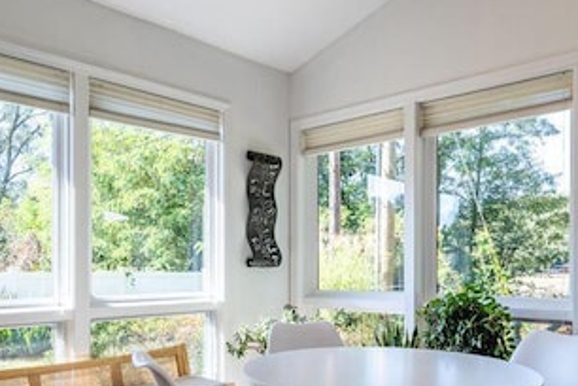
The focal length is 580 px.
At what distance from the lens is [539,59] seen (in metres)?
3.09

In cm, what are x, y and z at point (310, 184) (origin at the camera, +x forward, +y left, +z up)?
(436, -17, 5)

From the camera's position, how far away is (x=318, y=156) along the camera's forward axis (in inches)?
171

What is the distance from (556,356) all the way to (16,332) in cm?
258

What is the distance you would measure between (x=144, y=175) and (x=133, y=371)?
3.84 ft

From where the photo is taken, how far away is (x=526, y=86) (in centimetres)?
317

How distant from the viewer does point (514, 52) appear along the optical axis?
10.5ft

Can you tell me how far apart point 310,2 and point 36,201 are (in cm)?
199

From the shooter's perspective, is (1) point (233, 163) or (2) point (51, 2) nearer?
(2) point (51, 2)

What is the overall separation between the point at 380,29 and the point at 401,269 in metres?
1.57

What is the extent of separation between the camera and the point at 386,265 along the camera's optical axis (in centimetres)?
382

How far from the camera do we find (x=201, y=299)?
12.4ft

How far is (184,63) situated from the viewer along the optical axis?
3.82 m

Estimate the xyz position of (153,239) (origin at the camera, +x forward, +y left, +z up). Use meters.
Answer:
(3.61, 0.82, -0.29)

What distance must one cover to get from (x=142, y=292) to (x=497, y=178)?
7.27 feet

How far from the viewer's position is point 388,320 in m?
3.78

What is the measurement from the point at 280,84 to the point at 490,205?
6.07 ft

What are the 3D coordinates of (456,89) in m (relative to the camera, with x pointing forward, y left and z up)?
(3.44, -0.99, 0.59)

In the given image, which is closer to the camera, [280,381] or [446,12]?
[280,381]

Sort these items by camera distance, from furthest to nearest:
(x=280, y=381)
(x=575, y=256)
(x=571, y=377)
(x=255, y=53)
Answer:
(x=255, y=53), (x=575, y=256), (x=571, y=377), (x=280, y=381)

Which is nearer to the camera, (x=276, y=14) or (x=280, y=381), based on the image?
(x=280, y=381)

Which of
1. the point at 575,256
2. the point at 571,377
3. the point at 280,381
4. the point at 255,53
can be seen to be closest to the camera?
the point at 280,381

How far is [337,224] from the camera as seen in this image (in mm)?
4174
